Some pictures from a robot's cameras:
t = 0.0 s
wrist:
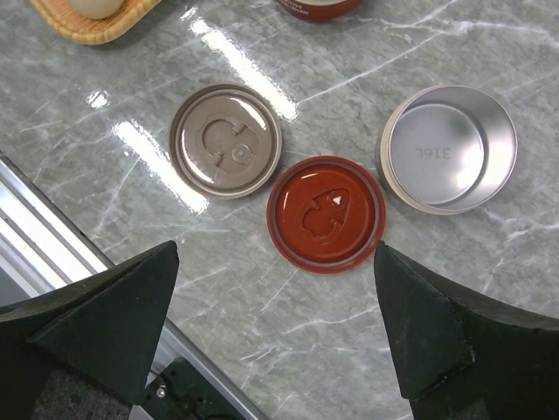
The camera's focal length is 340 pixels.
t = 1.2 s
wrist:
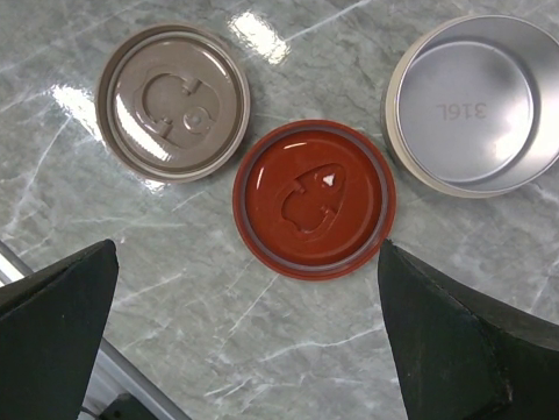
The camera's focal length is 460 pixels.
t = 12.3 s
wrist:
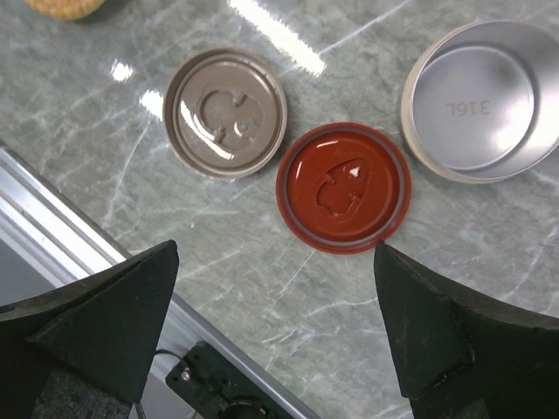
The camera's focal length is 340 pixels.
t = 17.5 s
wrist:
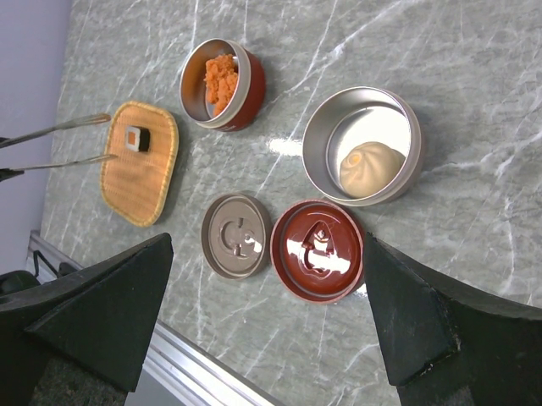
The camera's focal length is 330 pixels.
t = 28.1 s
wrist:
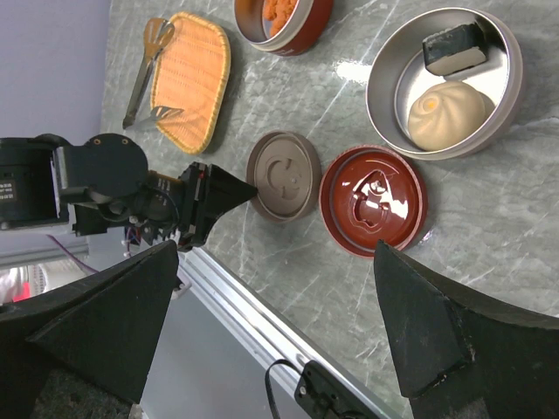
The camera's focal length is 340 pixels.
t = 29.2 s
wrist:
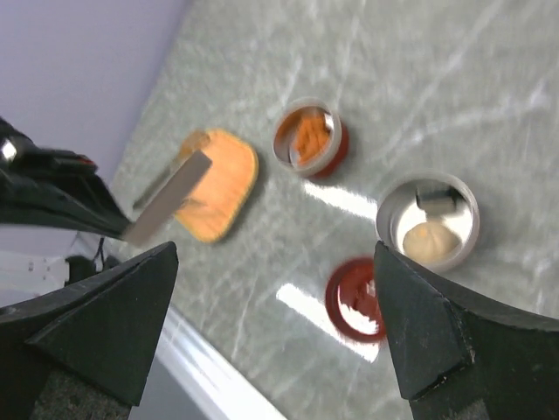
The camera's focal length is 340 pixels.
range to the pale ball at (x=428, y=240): 39 cm
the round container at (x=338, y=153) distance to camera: 51 cm
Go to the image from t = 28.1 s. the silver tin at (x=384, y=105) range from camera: 32 cm
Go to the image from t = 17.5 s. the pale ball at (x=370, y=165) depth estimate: 31 cm
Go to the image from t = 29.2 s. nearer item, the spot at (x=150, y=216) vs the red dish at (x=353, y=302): the spot at (x=150, y=216)
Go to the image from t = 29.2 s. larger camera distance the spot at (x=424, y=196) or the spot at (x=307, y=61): the spot at (x=307, y=61)
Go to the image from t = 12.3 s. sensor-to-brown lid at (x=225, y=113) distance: 32 cm
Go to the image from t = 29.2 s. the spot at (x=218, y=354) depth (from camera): 58 cm
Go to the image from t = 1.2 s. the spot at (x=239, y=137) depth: 34 cm
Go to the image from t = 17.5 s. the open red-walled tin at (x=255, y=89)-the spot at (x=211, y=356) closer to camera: the open red-walled tin at (x=255, y=89)
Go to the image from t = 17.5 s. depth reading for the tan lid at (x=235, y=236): 46 cm
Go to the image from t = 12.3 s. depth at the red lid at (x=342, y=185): 31 cm
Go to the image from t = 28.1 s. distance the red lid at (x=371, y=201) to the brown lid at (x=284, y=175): 13 cm
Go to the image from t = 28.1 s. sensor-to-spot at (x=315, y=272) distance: 43 cm
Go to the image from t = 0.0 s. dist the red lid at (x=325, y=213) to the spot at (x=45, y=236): 31 cm
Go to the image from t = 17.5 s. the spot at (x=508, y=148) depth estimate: 29 cm
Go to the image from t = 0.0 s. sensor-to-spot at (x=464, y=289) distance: 9 cm
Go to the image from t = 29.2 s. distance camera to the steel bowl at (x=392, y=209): 45 cm
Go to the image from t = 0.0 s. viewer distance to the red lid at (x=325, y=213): 35 cm
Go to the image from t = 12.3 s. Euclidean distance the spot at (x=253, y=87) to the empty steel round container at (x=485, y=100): 20 cm
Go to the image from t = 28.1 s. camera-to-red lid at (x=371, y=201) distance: 36 cm
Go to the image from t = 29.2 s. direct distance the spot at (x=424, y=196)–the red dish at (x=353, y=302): 17 cm
